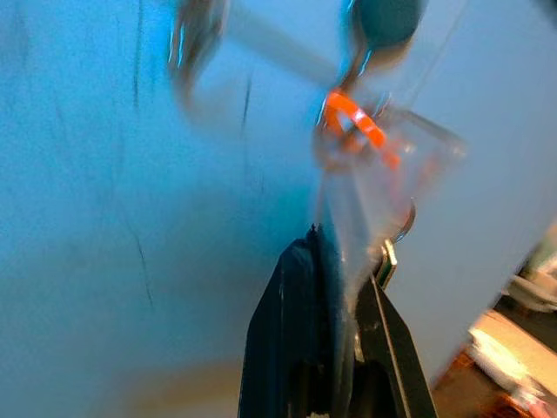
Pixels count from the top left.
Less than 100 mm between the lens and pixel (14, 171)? yes
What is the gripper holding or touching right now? It seems to be holding a blurry, clear or pale item between its dark fingers.
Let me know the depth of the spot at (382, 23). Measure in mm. 93
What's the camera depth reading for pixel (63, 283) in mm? 89
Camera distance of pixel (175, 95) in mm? 81
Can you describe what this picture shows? A dark gripper reaches up to a blurry, translucent item with a bright orange band, in front of a scuffed blue surface with metallic fittings, with some clutter at the lower right.
